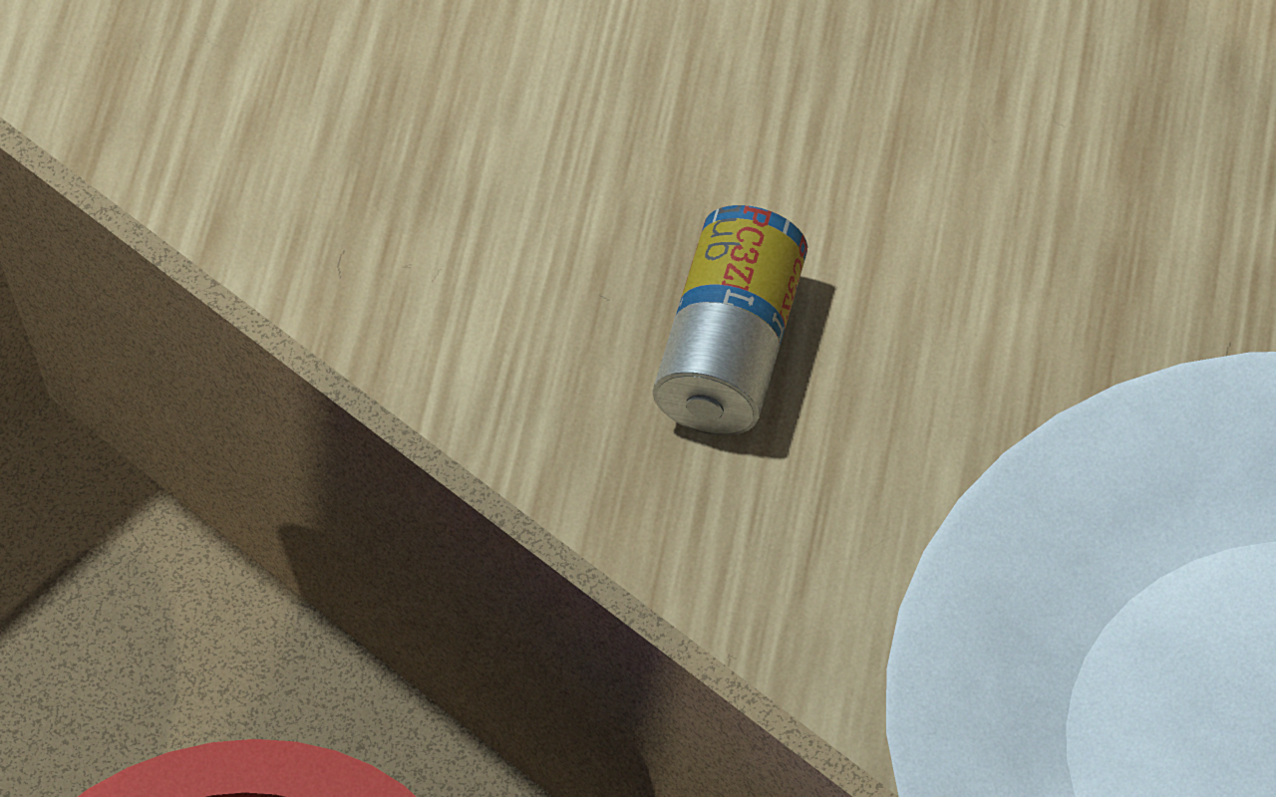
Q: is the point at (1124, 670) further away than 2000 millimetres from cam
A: No.
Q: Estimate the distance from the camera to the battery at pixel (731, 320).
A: Its depth is about 1009 millimetres.
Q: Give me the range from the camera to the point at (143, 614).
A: The camera is 1004 millimetres from the point at (143, 614).
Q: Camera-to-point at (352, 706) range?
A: 985 millimetres.
